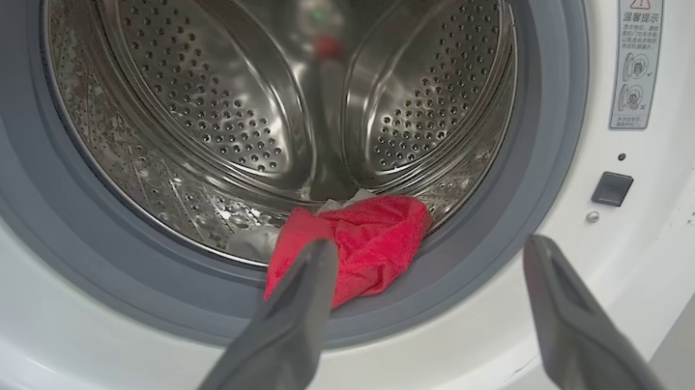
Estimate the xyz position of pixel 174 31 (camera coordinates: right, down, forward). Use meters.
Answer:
(-0.205, -0.198, 0.610)

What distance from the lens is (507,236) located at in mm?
297

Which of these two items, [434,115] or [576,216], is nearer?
[576,216]

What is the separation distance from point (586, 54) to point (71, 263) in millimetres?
323

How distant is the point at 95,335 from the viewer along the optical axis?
332mm

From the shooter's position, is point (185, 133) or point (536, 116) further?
point (185, 133)

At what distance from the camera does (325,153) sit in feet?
2.177

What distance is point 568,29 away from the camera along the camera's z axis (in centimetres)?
23.6

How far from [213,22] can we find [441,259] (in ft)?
1.421

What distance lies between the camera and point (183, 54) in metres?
0.623

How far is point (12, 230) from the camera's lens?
294 millimetres

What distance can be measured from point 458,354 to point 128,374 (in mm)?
236

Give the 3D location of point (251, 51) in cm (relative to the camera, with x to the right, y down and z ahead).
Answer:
(-11.5, -17.7, 61.1)

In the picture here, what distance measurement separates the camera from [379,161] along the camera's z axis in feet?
2.164

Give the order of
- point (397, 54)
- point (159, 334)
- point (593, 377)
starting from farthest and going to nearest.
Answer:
1. point (397, 54)
2. point (159, 334)
3. point (593, 377)

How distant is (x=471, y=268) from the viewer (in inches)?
12.26

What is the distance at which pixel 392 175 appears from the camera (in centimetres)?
66.8

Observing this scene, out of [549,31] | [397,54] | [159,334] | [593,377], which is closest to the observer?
[593,377]

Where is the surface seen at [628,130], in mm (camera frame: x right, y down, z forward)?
(172, -40, 265)

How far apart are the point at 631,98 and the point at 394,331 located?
0.222 m

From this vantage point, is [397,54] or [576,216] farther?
[397,54]

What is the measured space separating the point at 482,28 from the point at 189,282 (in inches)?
16.98

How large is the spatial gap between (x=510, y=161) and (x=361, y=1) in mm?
355
